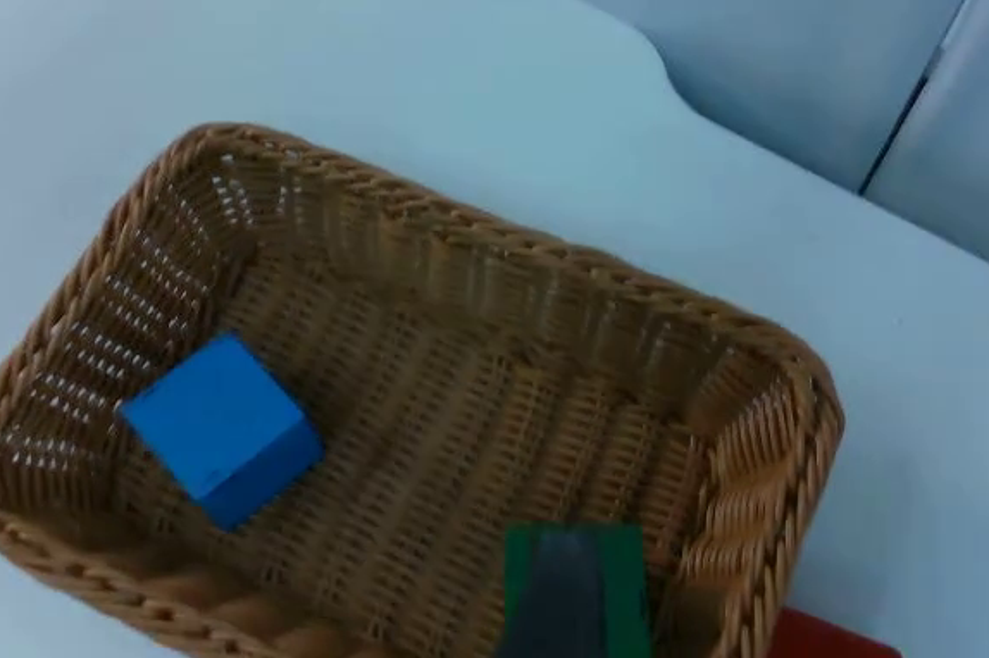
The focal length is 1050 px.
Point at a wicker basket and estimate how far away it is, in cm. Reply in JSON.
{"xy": [491, 372], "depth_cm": 44.9}
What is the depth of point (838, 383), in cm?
45.5
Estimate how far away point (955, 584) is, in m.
0.420
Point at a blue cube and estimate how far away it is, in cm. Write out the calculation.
Pixel: (216, 419)
Edge pixels: (174, 369), (278, 491)
Size in the image = √((278 − 174)² + (491 − 369)²) = 160 px
Physical size ≈ 6.5 cm
Depth = focal length × physical size / size in the image = 1050 × 6.5 / 160 = 42.7 cm
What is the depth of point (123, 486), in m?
0.432
